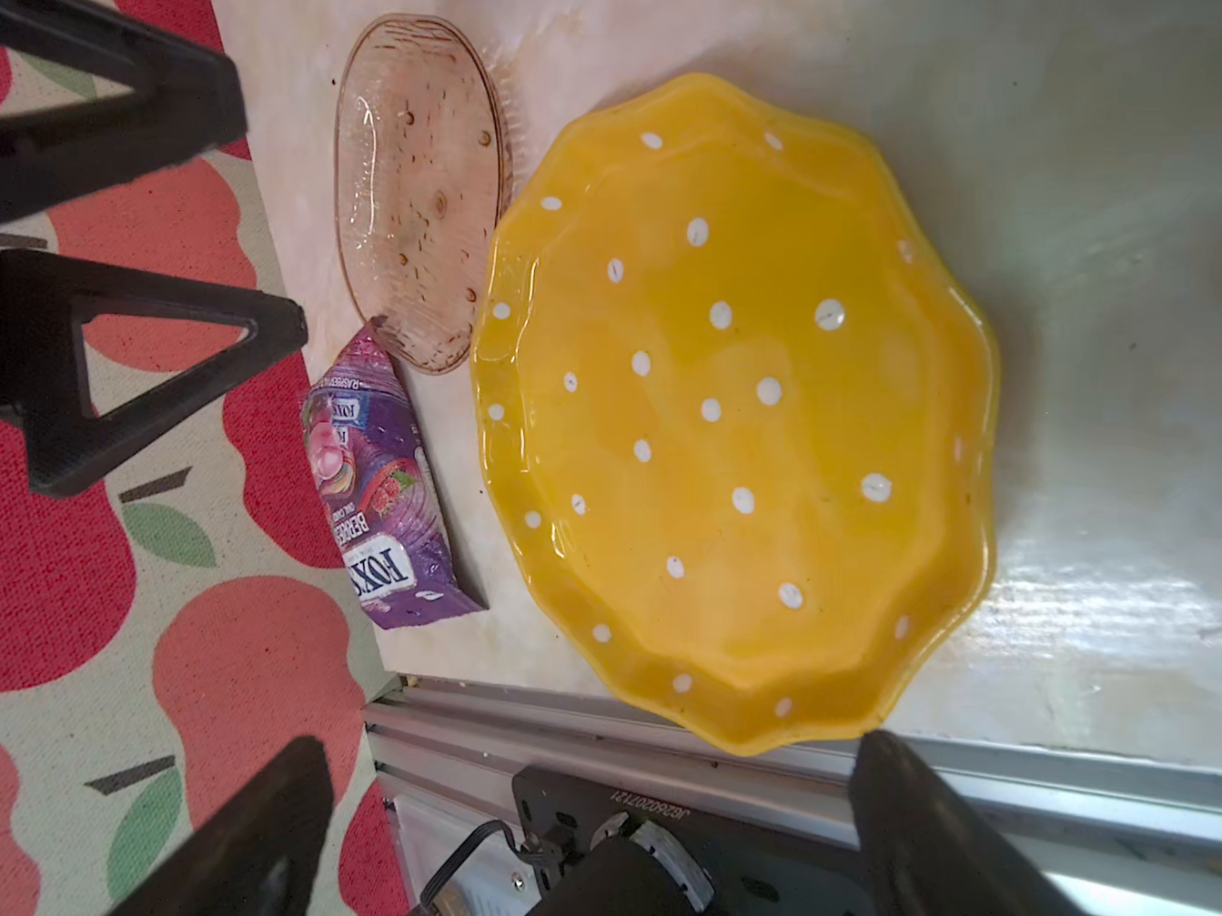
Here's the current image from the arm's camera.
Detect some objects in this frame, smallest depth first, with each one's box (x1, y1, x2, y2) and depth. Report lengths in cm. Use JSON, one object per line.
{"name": "yellow polka dot plate", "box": [472, 75, 999, 754], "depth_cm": 19.4}
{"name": "clear pink glass dish", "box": [335, 15, 510, 373], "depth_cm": 30.7}
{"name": "purple candy bag", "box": [303, 330, 481, 629], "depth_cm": 33.5}

